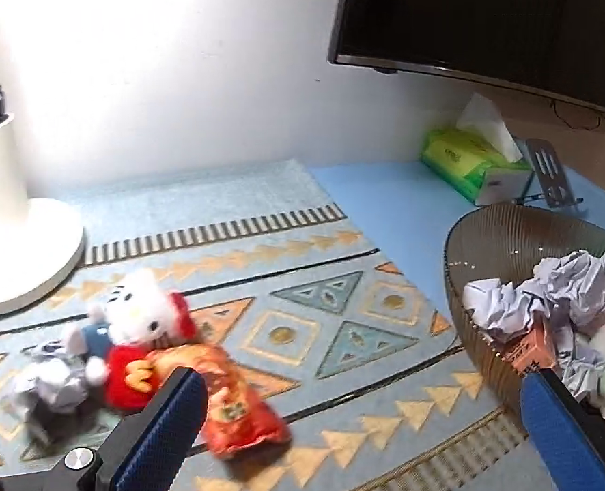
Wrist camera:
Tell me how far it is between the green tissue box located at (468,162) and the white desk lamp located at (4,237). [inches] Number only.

20.9

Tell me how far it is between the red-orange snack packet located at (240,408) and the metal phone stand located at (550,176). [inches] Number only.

17.1

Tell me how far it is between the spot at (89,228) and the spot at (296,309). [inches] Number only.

8.5

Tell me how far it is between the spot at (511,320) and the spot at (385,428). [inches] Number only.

4.3

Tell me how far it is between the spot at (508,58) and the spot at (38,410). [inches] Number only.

21.4

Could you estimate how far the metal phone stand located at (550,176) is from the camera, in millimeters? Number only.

434

